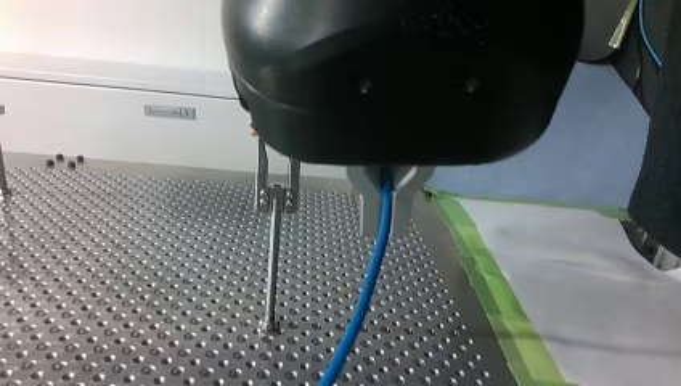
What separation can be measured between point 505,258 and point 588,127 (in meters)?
0.580

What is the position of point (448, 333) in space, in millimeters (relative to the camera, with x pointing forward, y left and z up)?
(426, -90, -109)

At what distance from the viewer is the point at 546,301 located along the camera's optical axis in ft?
1.664

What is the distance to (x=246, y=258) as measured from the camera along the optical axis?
0.511 m

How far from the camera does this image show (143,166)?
73.6cm

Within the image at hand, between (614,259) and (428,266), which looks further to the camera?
(614,259)

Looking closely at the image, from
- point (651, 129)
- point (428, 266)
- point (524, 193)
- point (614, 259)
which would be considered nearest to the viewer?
point (428, 266)

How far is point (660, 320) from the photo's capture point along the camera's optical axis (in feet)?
1.695

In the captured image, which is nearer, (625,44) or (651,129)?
(651,129)

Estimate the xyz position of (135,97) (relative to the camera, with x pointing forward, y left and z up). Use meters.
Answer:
(1.155, 0.496, 0.261)

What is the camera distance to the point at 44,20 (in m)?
1.296

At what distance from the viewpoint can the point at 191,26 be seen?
132.4 centimetres

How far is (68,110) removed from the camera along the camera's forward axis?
115.1 centimetres

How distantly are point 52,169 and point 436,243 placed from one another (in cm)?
53.6

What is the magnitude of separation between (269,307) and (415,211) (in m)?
0.342

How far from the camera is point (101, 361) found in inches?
13.73

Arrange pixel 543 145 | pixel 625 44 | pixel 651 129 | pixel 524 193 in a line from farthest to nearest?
pixel 625 44 → pixel 543 145 → pixel 524 193 → pixel 651 129

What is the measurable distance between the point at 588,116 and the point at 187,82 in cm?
92.9

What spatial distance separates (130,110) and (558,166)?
0.959m

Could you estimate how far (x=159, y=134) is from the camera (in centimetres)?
118.3

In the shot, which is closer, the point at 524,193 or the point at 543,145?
the point at 524,193

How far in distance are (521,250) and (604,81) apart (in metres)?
0.706

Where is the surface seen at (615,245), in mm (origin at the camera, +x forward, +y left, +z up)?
(713, -393, -54)
